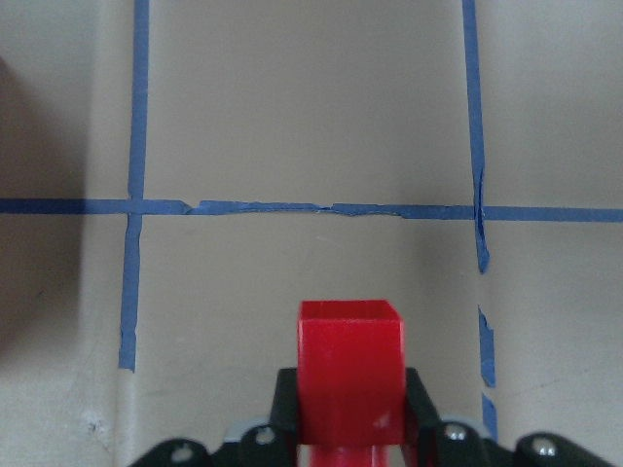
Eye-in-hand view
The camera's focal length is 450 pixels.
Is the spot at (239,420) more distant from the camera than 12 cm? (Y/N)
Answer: Y
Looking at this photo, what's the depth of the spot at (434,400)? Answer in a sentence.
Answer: Its depth is about 30.3 cm.
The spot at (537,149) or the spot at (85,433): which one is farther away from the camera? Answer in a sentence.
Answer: The spot at (537,149) is farther.
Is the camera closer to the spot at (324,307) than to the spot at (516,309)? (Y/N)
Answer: Y
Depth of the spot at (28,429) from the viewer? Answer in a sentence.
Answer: It's about 27.5 cm away.
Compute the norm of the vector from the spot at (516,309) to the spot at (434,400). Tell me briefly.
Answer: Around 8.6 cm, point to point.
